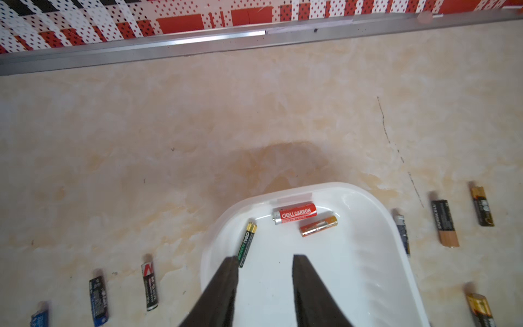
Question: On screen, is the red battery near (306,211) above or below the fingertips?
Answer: Above.

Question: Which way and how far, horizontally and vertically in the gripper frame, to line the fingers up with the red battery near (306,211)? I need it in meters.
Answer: Right by 0.047 m and down by 0.051 m.

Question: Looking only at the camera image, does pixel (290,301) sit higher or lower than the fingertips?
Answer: Lower.

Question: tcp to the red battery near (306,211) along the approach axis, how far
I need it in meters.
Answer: 0.097 m.

